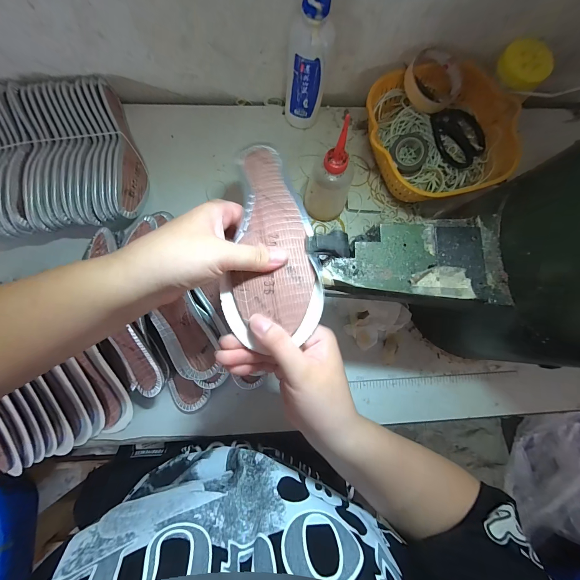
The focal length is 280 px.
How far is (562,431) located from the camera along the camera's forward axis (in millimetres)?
1076

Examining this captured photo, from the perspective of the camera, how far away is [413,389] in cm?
42.6

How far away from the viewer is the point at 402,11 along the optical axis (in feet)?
1.191

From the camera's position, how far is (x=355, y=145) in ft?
1.558

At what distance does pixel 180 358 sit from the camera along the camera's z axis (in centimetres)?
34.9

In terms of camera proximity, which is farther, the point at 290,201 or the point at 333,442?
the point at 290,201

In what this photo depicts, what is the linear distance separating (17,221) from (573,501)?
5.667 feet

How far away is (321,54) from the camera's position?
350 mm

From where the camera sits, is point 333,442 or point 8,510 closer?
point 333,442

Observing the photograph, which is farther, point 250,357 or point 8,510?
point 8,510

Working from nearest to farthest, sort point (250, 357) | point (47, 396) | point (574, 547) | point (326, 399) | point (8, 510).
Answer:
point (326, 399) < point (250, 357) < point (47, 396) < point (8, 510) < point (574, 547)

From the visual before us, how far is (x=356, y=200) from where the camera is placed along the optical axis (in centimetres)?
46.3

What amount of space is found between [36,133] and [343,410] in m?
0.520

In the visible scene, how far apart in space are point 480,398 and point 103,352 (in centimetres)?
54.9

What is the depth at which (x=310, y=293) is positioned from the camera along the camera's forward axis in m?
0.246

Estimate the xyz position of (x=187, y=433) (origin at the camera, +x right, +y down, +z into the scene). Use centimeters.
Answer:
(-14.5, 20.4, 40.1)

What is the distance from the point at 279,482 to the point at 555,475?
1.355 m

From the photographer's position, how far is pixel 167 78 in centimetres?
42.5

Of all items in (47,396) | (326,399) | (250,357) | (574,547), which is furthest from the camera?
(574,547)

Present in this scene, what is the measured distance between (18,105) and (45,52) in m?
0.079

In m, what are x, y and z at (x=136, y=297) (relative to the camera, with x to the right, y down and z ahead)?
(-0.105, 0.005, 0.193)

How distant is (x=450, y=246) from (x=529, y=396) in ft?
1.147

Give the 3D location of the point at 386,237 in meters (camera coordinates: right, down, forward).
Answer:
(0.090, -0.049, 0.264)
